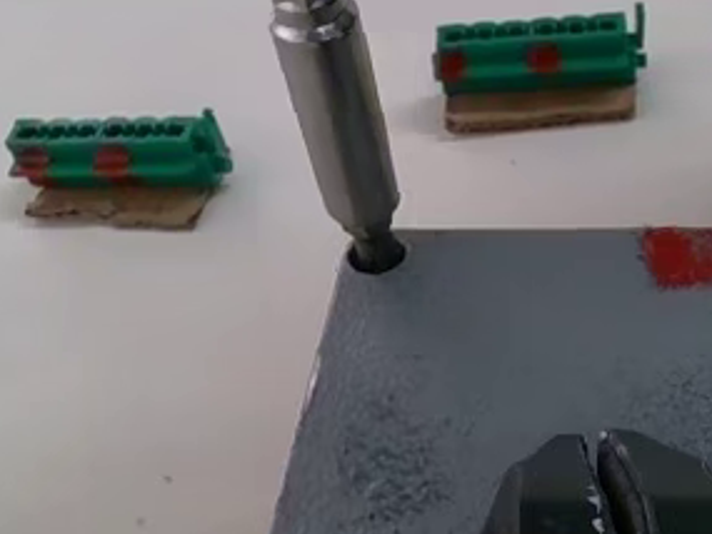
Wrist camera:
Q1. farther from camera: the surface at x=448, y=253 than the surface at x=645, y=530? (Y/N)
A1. Y

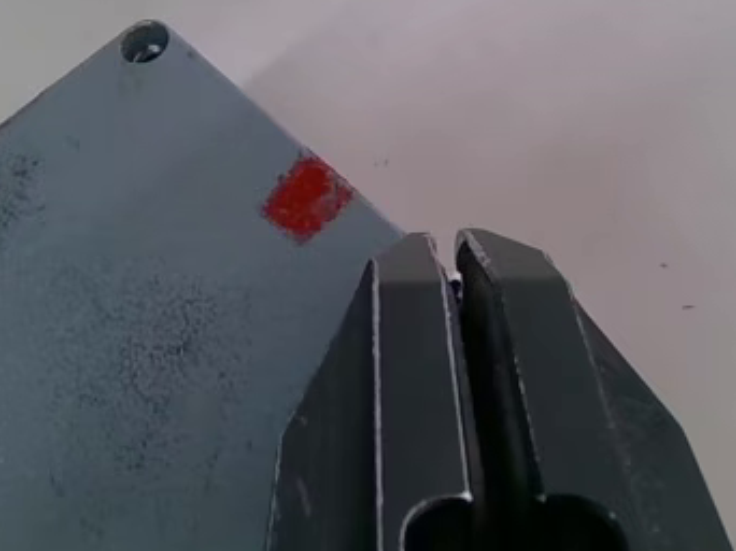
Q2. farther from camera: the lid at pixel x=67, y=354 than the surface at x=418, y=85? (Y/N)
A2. N

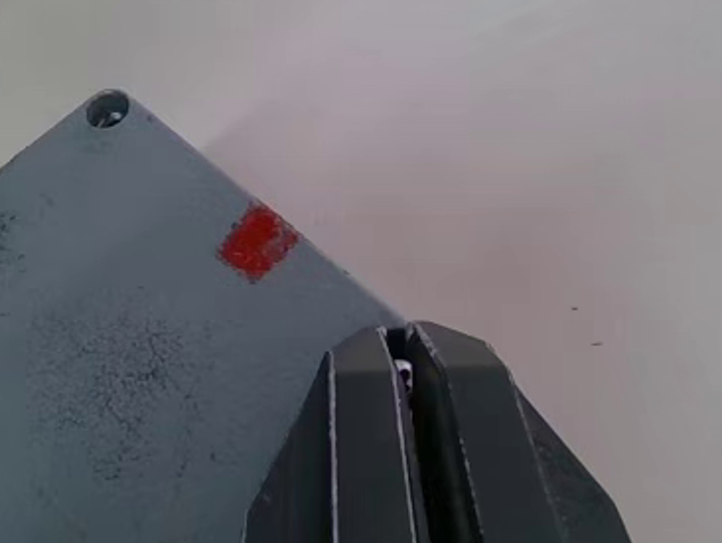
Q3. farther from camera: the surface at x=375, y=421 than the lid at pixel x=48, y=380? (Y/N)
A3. N

